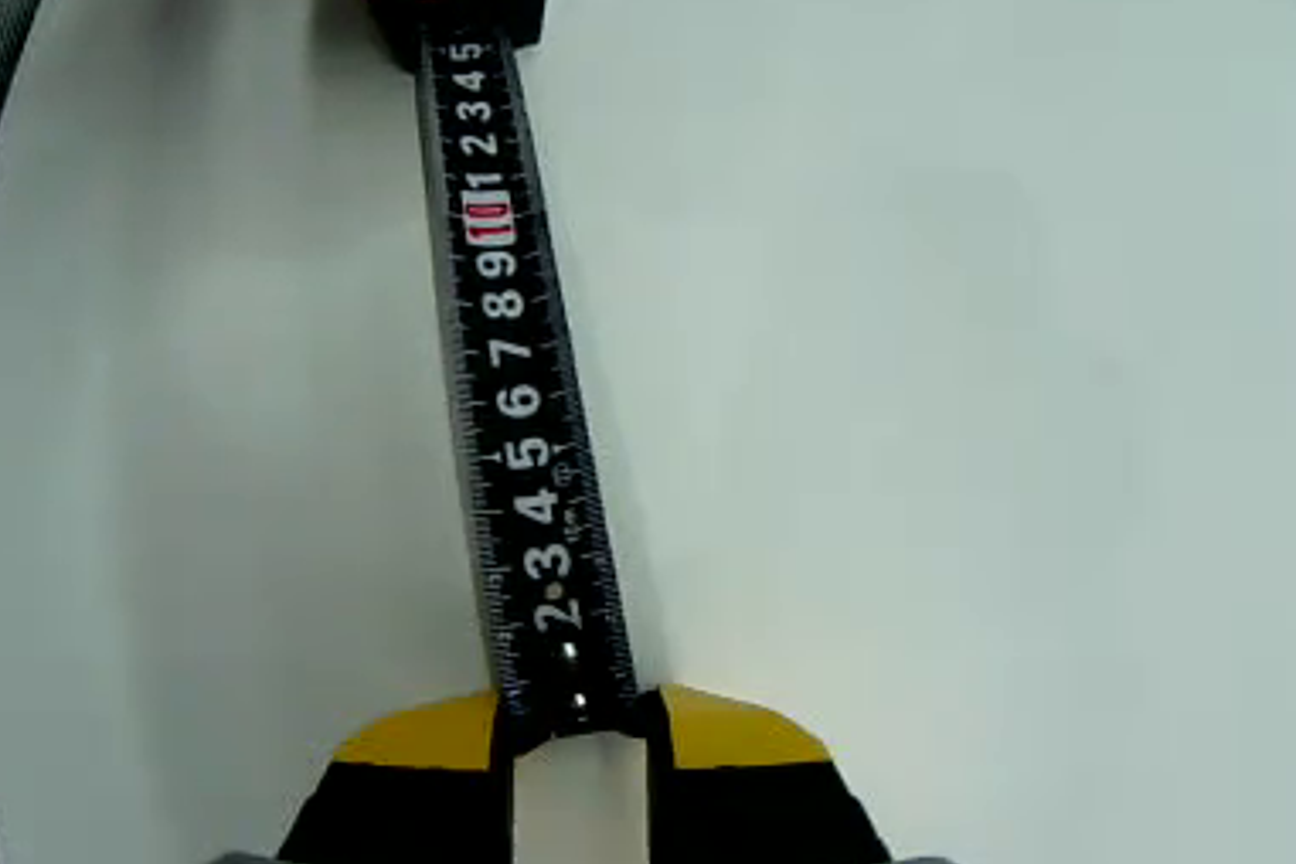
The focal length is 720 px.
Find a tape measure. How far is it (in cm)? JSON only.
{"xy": [545, 566], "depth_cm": 12.0}
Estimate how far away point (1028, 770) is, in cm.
11.4
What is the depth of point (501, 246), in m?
0.140
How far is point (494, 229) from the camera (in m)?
0.141
